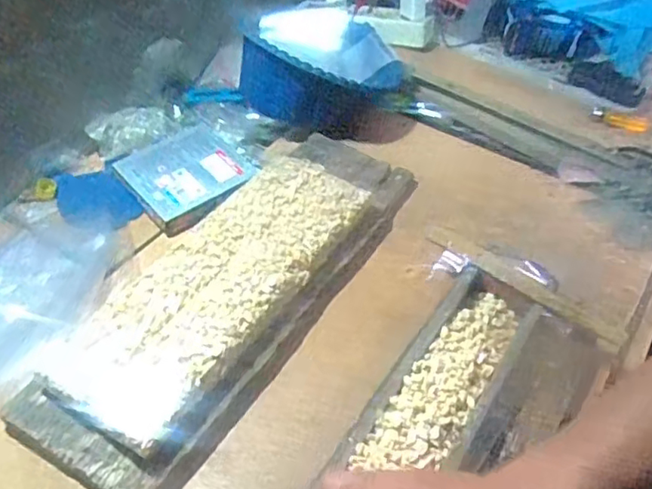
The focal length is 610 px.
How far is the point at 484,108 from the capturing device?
0.894 m

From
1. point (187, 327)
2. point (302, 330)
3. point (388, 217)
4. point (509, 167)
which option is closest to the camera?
point (187, 327)

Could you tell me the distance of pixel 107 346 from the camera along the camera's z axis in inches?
21.64

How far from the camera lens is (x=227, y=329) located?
0.565 m

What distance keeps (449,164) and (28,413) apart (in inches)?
22.55

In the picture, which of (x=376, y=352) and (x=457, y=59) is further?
(x=457, y=59)

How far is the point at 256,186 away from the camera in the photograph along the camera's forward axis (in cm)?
69.4

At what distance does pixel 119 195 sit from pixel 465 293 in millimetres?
438

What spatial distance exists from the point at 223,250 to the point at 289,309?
0.302 ft

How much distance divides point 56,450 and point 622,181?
0.753 m

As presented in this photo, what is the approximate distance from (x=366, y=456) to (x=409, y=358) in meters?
0.107

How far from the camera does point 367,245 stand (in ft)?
2.310

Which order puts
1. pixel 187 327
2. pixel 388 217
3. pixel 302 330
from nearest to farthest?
pixel 187 327 → pixel 302 330 → pixel 388 217

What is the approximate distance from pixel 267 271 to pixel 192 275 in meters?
0.075

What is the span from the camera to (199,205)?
72.7cm

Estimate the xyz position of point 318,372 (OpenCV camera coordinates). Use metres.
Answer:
(-0.008, 0.130, 0.614)

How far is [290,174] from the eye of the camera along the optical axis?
71.2 cm

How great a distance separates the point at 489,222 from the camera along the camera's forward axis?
742mm

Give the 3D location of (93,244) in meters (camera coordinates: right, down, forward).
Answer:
(-0.268, 0.000, 0.704)

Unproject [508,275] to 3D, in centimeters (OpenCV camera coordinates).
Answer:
(18.9, 3.2, 62.4)

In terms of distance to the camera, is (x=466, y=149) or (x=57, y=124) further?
(x=466, y=149)

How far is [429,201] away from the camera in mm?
761
